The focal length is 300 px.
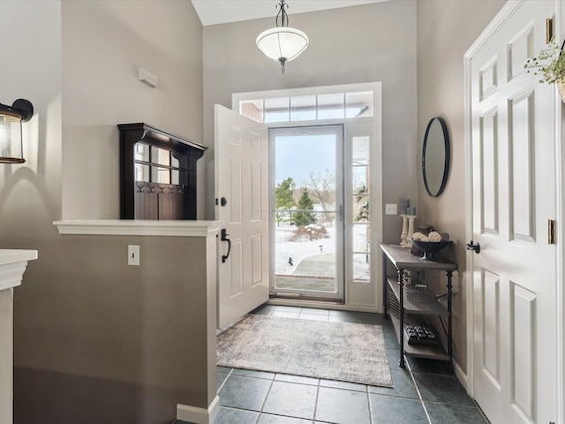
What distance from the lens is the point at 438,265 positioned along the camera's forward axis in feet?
6.72

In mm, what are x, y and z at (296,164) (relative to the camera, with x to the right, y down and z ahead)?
(167, -582, 3623)

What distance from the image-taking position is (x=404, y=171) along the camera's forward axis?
3216 millimetres

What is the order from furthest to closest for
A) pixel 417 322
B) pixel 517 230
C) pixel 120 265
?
pixel 417 322
pixel 120 265
pixel 517 230

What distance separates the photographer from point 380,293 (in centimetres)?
326

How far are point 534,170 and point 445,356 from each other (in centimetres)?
144

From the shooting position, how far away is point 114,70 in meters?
2.27

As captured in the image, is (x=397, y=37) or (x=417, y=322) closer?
(x=417, y=322)

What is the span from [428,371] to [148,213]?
2.51 meters

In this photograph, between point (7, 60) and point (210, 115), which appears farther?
point (210, 115)

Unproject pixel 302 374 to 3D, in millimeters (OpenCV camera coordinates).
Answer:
(139, 1155, 2106)

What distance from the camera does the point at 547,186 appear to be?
1.18 meters

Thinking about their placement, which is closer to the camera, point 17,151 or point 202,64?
point 17,151

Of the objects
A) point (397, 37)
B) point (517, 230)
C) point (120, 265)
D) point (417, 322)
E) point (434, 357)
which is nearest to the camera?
point (517, 230)

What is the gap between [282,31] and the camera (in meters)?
2.25

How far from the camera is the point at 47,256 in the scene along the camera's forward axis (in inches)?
72.7

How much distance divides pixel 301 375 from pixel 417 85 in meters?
2.99

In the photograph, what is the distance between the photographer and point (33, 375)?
189 centimetres

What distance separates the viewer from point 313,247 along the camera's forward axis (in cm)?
361

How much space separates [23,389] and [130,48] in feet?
8.58

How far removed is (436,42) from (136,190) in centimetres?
279

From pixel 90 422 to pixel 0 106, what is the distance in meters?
1.96

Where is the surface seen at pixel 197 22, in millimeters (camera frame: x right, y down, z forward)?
(-1007, -2231, 3476)
